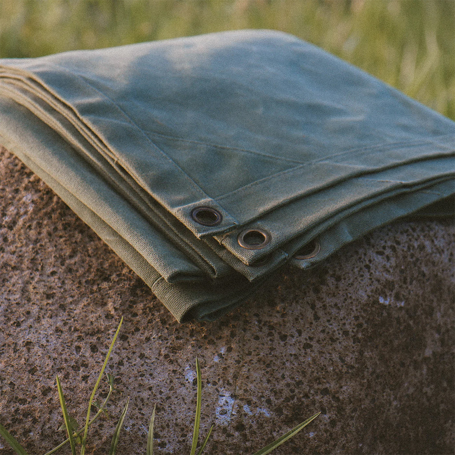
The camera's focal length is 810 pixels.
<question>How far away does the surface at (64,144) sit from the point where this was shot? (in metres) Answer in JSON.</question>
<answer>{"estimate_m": 0.627}</answer>
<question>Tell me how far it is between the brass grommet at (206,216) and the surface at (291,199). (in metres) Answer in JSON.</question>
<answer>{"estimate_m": 0.065}</answer>
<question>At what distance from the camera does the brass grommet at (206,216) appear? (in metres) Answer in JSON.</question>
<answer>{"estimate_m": 0.568}</answer>
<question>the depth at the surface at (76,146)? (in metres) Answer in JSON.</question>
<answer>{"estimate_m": 0.620}</answer>
